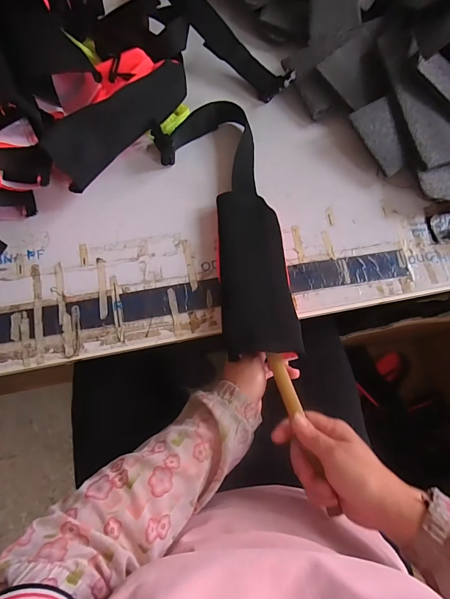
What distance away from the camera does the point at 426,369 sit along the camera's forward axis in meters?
1.094

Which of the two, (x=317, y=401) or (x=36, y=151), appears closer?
(x=36, y=151)

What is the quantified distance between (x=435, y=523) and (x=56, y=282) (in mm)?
477

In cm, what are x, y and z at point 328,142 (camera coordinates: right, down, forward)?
(15.5, -23.7, 53.3)

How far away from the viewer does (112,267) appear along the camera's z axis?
0.471 metres

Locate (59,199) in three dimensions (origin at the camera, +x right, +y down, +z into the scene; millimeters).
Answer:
(-229, -138, 490)

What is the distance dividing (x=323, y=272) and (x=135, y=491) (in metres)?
0.342

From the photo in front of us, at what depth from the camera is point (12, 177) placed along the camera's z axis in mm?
443

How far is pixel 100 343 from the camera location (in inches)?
17.42

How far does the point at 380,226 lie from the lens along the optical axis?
1.655 feet

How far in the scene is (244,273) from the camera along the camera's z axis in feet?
1.461

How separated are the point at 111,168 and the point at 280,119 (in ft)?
0.870

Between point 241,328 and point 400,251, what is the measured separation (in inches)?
10.18

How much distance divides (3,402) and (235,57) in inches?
49.70

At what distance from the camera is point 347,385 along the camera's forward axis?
1.770 ft

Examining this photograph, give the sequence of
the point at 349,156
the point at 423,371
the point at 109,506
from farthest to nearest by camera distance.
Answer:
1. the point at 423,371
2. the point at 349,156
3. the point at 109,506

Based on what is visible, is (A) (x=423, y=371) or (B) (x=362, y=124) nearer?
(B) (x=362, y=124)

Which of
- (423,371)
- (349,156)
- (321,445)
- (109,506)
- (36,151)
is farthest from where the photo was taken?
(423,371)

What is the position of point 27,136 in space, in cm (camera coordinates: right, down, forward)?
(-24.9, -20.6, 44.7)

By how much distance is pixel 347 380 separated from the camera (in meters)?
0.541

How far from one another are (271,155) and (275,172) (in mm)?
28

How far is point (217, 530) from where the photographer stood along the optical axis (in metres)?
0.344

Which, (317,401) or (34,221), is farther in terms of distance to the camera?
(317,401)
